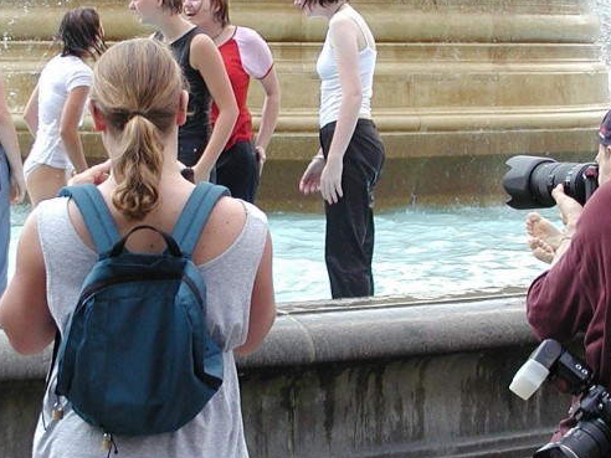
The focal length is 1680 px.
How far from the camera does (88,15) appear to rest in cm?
616

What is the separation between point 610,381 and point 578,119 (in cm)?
625

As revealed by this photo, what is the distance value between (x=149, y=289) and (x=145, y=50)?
0.46m

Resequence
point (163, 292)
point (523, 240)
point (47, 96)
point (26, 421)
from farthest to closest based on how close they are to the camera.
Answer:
point (523, 240) → point (47, 96) → point (26, 421) → point (163, 292)

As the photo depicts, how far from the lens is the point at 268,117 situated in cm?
655

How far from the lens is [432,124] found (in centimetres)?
877

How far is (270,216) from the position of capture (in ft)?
28.6

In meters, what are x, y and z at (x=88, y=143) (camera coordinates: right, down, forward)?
(-1.11, -0.44, 8.61)

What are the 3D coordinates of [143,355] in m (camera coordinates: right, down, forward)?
(-0.27, 0.21, 2.78)

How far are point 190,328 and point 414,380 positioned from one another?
6.89 feet

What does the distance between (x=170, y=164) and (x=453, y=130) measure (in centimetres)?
596

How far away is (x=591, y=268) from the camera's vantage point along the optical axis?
3183mm

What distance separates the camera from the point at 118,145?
2.93 metres

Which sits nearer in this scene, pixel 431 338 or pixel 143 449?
pixel 143 449

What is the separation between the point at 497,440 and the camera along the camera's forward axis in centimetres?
499

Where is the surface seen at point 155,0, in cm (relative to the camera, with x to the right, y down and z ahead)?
(-50, -76, 558)

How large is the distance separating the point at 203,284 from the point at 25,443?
1732 mm

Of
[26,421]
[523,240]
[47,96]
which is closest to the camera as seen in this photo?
[26,421]

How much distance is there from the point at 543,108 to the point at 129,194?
264 inches

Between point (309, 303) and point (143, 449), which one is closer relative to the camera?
point (143, 449)

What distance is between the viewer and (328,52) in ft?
19.8

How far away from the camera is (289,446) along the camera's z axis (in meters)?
4.69

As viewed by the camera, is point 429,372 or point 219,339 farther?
point 429,372
